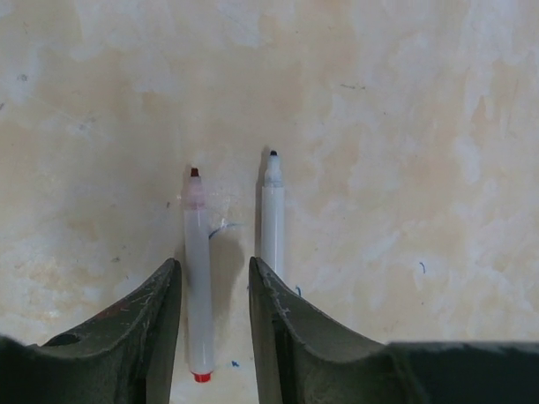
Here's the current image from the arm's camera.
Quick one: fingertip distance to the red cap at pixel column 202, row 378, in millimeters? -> The red cap at pixel column 202, row 378 lies roughly 51 millimeters from the fingertips.
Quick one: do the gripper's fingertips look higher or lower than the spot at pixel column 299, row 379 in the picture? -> In the picture, the gripper's fingertips appear higher than the spot at pixel column 299, row 379.
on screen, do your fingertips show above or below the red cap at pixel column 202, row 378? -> In the picture, the fingertips are above the red cap at pixel column 202, row 378.
